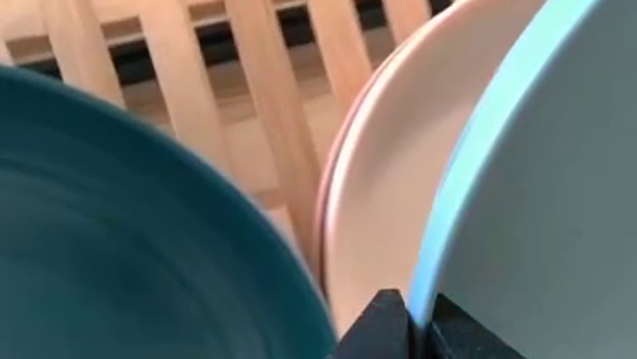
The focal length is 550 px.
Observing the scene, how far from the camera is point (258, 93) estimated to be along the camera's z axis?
19.0 centimetres

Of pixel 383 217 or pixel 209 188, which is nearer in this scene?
pixel 209 188

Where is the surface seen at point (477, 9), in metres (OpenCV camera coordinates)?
(0.051, -0.054, 0.176)

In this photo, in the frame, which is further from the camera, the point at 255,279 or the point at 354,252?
the point at 354,252

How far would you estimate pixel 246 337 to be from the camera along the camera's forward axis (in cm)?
15.2

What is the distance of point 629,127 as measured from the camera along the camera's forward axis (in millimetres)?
103

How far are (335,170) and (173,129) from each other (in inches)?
2.11

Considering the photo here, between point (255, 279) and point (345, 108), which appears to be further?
point (345, 108)

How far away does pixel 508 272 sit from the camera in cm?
10.7

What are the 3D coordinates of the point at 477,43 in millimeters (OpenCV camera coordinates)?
(53, -45, 182)

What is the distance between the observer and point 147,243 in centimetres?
14.7

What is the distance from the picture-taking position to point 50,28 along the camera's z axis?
178 millimetres

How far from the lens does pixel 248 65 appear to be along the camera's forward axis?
18.9 cm

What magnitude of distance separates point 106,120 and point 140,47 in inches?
2.28

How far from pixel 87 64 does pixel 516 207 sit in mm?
139

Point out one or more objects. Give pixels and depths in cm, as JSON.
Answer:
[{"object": "peach-pink plate", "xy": [390, 166], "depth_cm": 18.2}]

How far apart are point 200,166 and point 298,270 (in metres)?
0.036

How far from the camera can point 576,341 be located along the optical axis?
122mm
